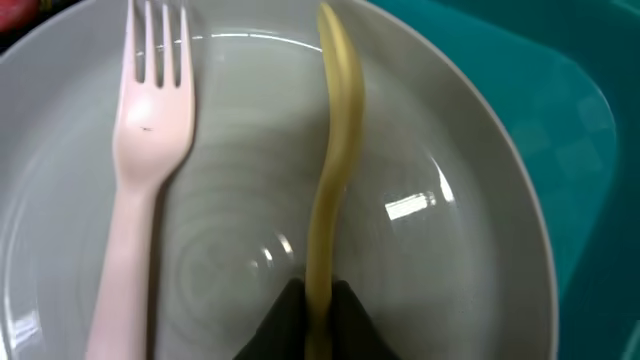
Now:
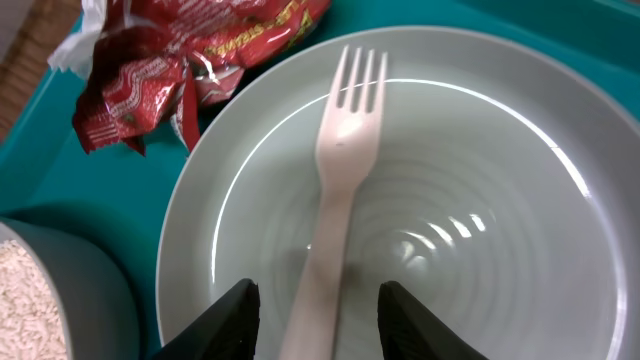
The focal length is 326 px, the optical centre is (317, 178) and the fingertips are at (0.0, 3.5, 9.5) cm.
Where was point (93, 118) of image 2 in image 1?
out of view
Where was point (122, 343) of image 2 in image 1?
out of view
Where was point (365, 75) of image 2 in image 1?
[163, 33]
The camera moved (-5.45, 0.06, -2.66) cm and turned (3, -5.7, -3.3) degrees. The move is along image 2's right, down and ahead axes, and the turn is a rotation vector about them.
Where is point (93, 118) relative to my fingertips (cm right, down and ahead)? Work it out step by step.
Same point in image 1: out of view, so can't triangulate
Depth ≈ 12.7 cm
Right of the camera = (x - centre x) × depth / focal length = (93 - 317) × 12.7 / 326 = -8.7 cm
Down from the camera = (y - centre y) × depth / focal length = (118 - 178) × 12.7 / 326 = -2.3 cm
Offset = (right, down, depth) - fingertips = (-8.7, -2.3, 12.7) - (0.0, 3.5, 9.5) = (-8.7, -5.8, 3.2) cm
Is that point where the fingertips would close? no
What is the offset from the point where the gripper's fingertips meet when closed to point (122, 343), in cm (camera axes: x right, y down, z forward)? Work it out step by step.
Same point in image 1: out of view, so can't triangulate
Depth ≈ 12.8 cm
Right of the camera ≈ -7.8 cm
Down from the camera ≈ 6.6 cm
Offset = (right, down, depth) - fingertips = (-7.8, 6.6, 12.8) - (0.0, 3.5, 9.5) = (-7.8, 3.1, 3.3) cm
Is that point where the fingertips would close? no
